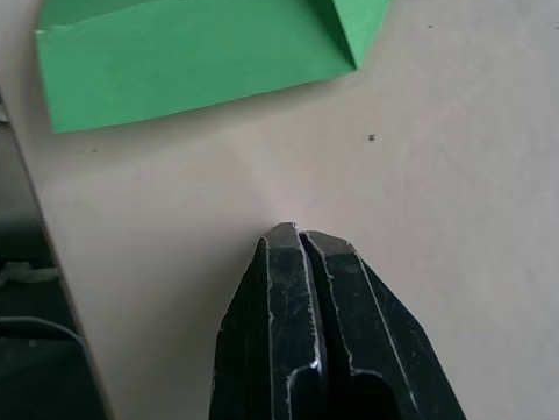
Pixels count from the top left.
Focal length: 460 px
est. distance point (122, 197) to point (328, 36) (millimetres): 65
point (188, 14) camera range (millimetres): 114
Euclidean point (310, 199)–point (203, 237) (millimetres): 27
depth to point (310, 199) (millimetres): 107
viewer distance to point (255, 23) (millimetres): 114
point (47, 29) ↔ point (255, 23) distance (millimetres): 53
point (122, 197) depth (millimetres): 110
